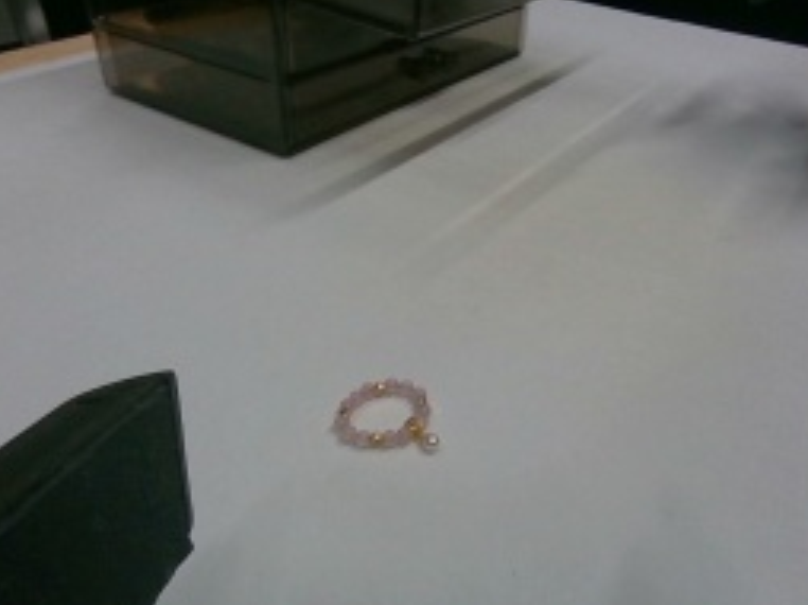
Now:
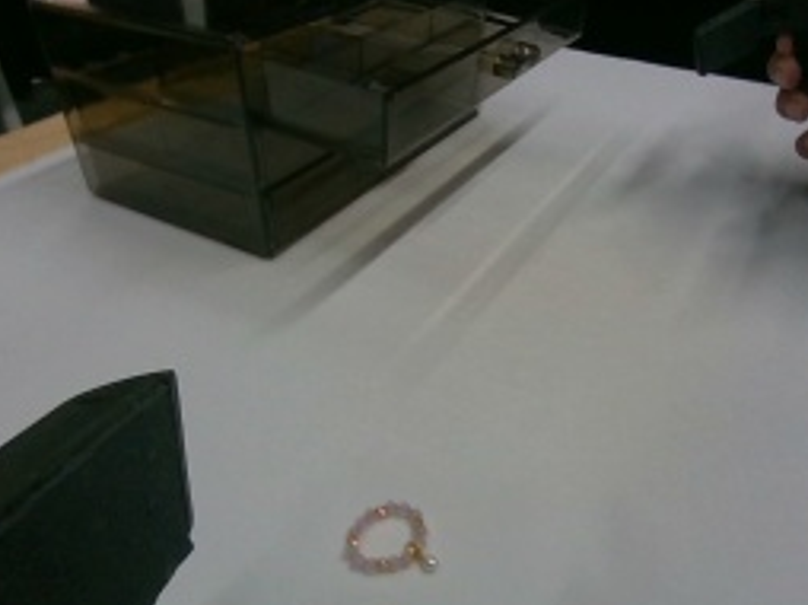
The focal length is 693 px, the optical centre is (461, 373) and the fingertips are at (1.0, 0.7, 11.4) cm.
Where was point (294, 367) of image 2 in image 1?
[300, 253]
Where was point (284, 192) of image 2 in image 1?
[308, 90]
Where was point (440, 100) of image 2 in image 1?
out of view
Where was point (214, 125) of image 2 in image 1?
[239, 6]
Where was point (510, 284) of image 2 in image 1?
[542, 198]
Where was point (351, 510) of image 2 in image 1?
[347, 383]
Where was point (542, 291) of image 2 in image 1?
[575, 205]
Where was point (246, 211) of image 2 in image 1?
[266, 103]
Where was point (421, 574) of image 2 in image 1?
[419, 452]
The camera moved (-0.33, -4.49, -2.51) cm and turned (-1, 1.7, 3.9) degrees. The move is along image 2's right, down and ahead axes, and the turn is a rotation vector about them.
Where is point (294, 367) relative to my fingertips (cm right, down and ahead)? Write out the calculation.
In image 1: (300, 253)
Lens distortion: small
Corrected for the turn = (300, 253) rotated by (1, -1.7, -3.9) degrees = (269, 252)
Parallax in y = 252 − 367 = -115 px
Pixels from centre = 252 − 373 = -121 px
Depth = (focal length × move down − pixels from centre × move ahead) ÷ parallax = (693 × (-4.49) − (-121) × (-2.51)) ÷ (-115) = (-3111.57 − 303.71) ÷ (-115) = -3415.28 ÷ (-115) = 29.7 cm
Right of the camera = (x − centre x) × depth ÷ focal length = (294 − 461) × 29.7 ÷ 693 = -7.2 cm
Down from the camera = (y − centre y) × depth ÷ focal length = (367 − 373) × 29.7 ÷ 693 = -0.3 cm
From the fingertips = (right, down, depth) − fingertips = (-7.2, -0.3, 29.7) − (1.0, 0.7, 11.4) = (-8.2, -1.0, 18.3) cm
Would the fingertips close on that exact spot? no
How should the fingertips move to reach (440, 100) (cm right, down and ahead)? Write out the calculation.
In image 1: out of view, so can't triangulate
Depth by eye ≈ 30.7 cm
Right of the camera = (x − centre x) × depth ÷ focal length = (440 − 461) × 30.7 ÷ 693 = -0.9 cm
Down from the camera = (y − centre y) × depth ÷ focal length = (100 − 373) × 30.7 ÷ 693 = -12.1 cm
From the fingertips = (right, down, depth) − fingertips = (-0.9, -12.1, 30.7) − (1.0, 0.7, 11.4) = (-1.9, -12.8, 19.3) cm
Would the fingertips close on that exact spot? no
